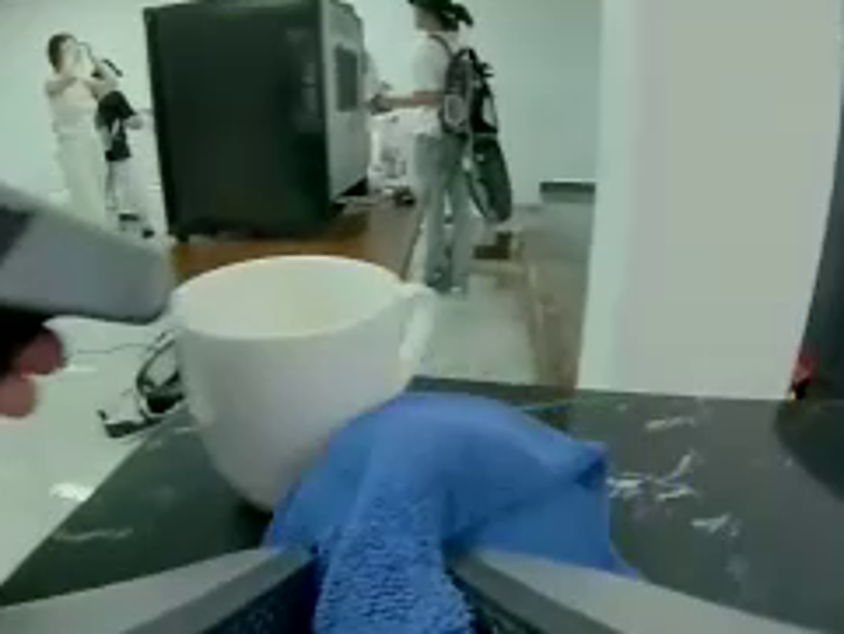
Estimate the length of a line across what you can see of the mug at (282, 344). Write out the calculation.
Actual span: about 8.6 cm
Endpoints: (198, 422), (371, 264)
Span in the image = sqrt((371 - 198)^2 + (422 - 264)^2) = 234 px
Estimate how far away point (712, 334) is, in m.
0.568
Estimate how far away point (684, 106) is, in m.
0.492
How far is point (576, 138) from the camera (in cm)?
409.2
